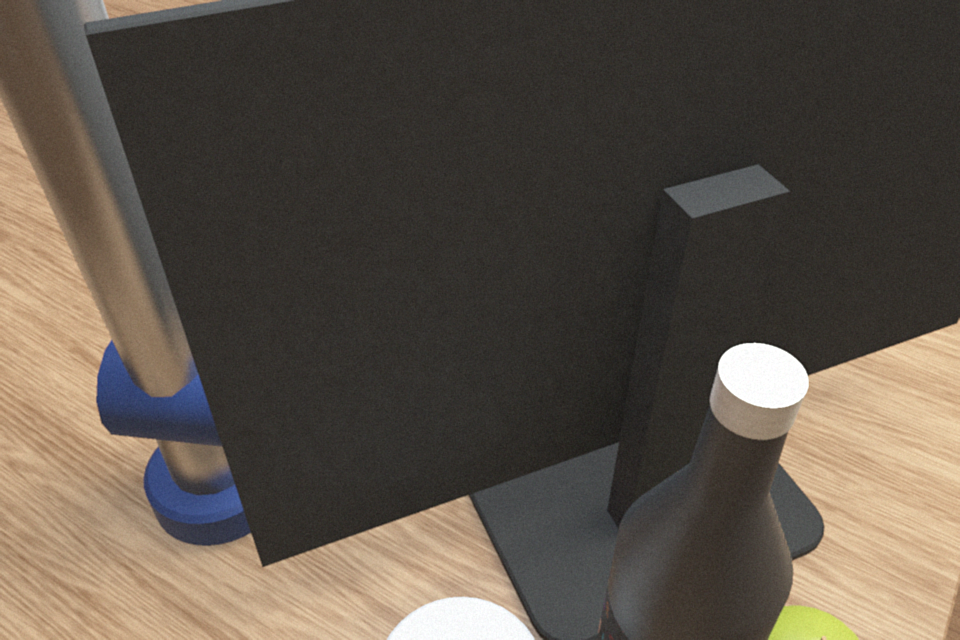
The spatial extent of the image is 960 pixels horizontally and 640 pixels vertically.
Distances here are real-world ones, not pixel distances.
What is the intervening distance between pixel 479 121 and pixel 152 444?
432mm

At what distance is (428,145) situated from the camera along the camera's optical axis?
34.6 cm

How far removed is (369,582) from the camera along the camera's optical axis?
0.571m

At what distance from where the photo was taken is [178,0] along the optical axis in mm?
1241

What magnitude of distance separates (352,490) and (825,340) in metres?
0.325

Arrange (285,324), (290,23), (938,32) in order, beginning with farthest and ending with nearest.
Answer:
1. (938,32)
2. (285,324)
3. (290,23)

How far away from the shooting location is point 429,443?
47.3 cm

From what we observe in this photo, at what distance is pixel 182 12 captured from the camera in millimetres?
278

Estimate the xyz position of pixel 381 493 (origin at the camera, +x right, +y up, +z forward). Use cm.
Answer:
(-5.6, -9.8, 48.5)

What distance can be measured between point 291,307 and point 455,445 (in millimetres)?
151

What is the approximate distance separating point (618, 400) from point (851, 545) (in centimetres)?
21.4

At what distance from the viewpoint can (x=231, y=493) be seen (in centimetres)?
58.1

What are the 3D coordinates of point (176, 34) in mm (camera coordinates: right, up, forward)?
(-99, 93, 279)

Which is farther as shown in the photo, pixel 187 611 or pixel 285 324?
pixel 187 611

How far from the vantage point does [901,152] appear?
0.472 metres

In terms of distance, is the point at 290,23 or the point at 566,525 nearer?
the point at 290,23

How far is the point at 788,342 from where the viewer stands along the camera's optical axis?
21.81 inches

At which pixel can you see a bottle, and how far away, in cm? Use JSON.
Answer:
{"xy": [713, 518], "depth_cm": 33.2}
